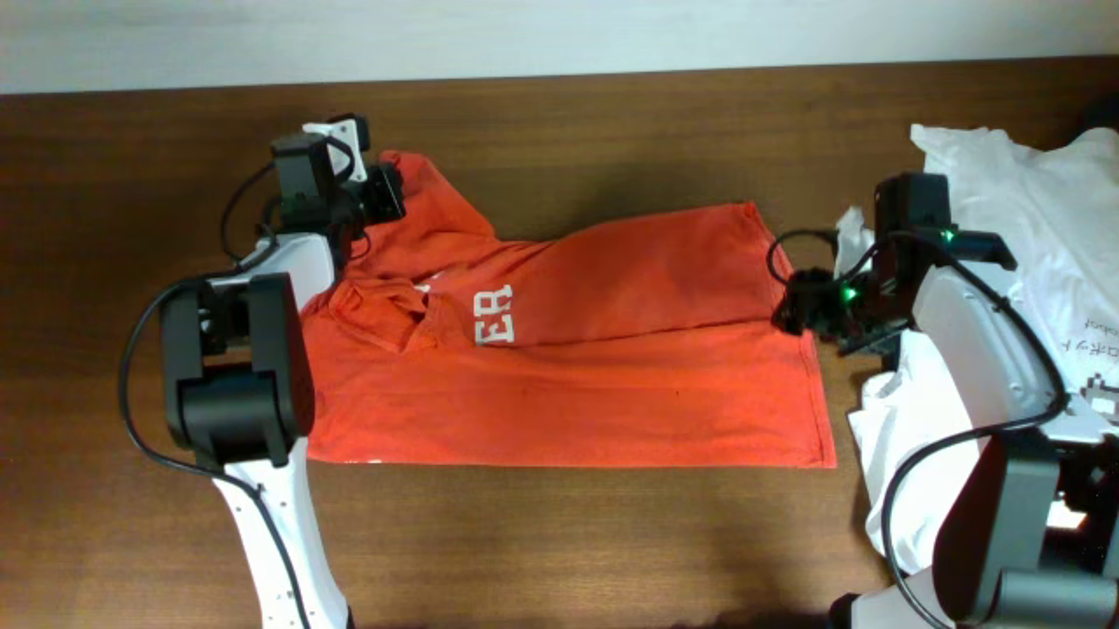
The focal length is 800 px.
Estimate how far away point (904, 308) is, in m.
0.634
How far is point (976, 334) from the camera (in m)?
0.539
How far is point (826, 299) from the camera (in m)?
0.784
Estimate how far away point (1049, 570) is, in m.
0.459
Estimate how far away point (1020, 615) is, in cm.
46.2
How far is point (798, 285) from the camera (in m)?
0.802
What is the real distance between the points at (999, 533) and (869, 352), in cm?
37.7
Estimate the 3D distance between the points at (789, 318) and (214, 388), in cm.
53.1
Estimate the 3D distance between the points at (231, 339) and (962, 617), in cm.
53.9
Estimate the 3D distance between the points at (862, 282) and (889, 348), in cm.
9.2
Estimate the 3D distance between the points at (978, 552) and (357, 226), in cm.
68.7
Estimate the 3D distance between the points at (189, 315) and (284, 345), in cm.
7.3
